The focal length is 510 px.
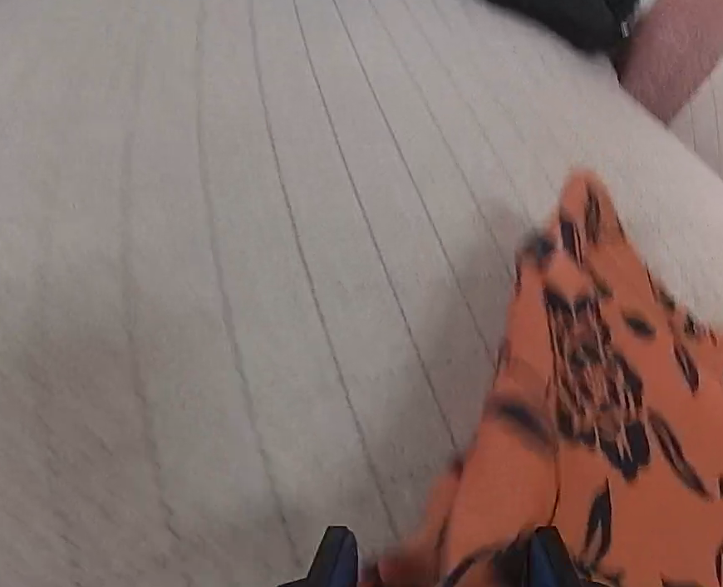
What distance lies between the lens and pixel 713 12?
48.8cm

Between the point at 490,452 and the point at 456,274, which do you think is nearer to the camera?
the point at 490,452

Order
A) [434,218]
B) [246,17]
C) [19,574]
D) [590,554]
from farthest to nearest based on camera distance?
[246,17]
[434,218]
[590,554]
[19,574]

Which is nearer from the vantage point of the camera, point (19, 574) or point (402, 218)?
point (19, 574)

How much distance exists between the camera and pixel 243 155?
24.1 cm

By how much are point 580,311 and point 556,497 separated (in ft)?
0.319

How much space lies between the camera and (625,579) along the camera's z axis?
143mm

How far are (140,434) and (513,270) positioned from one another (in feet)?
0.631

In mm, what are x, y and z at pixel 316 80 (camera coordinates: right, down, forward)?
(-32, -135, 303)

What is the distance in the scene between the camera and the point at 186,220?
0.684 ft

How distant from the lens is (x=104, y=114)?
0.238 metres

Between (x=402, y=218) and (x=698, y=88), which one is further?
(x=698, y=88)

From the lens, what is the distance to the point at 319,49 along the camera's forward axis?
1.078 feet

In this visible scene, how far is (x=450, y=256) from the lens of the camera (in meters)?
0.245

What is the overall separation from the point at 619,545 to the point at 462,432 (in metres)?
0.075

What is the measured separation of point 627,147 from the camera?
42.6 centimetres

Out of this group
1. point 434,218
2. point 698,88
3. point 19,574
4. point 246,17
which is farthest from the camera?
point 698,88

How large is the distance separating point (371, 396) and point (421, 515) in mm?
47

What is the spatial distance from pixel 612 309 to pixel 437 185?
0.114 metres

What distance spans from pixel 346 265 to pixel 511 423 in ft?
0.338

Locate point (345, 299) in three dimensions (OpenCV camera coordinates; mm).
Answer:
(-7, 2, 208)

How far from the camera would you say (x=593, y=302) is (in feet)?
0.720

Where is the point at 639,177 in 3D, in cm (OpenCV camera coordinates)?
(23.5, -11.4, 39.6)
